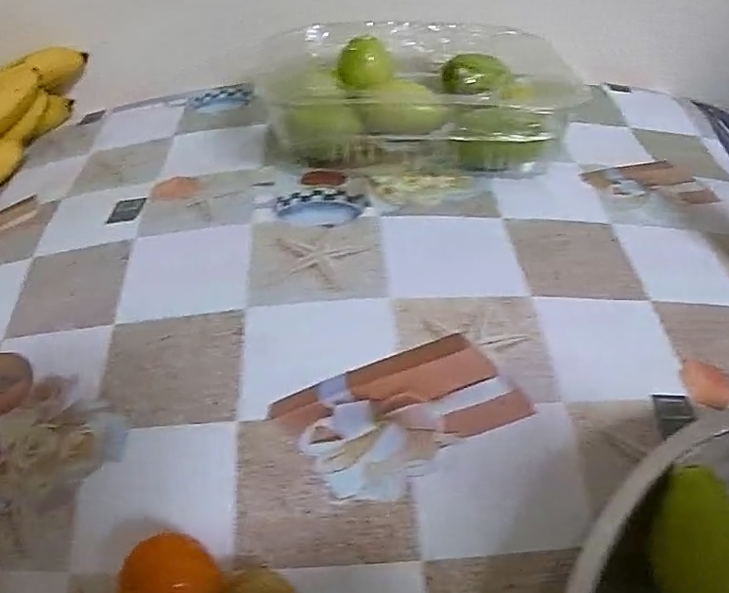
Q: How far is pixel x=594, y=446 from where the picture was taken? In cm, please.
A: 21.4 cm
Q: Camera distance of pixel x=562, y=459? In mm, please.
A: 210 mm
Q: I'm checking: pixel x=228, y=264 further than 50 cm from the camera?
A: no
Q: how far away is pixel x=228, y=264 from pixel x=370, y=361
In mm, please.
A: 95 mm
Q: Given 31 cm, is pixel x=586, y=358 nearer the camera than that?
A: yes
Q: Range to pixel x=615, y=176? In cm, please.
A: 35.2 cm
